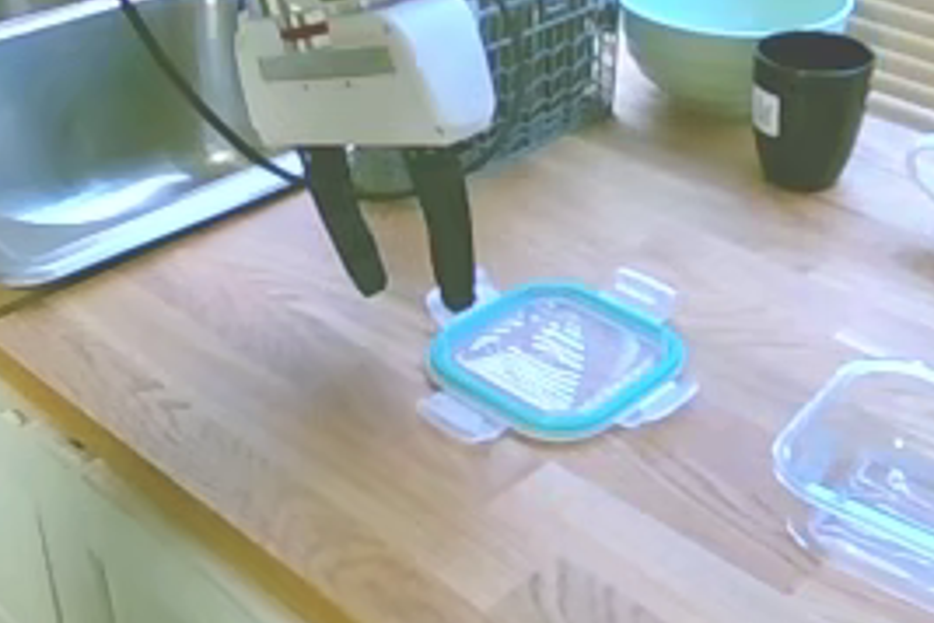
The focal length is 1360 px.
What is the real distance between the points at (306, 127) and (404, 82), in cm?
11.6
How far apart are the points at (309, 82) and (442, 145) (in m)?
0.098
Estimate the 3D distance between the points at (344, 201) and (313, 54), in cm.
9.5
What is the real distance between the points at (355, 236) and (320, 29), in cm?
14.2
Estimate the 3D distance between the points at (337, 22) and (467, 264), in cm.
15.1
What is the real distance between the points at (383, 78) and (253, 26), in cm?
12.6
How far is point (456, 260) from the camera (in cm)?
75.0
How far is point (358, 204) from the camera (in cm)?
81.4
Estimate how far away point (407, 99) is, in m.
0.698
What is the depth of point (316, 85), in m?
0.762
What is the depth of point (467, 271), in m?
0.757
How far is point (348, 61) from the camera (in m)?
0.732
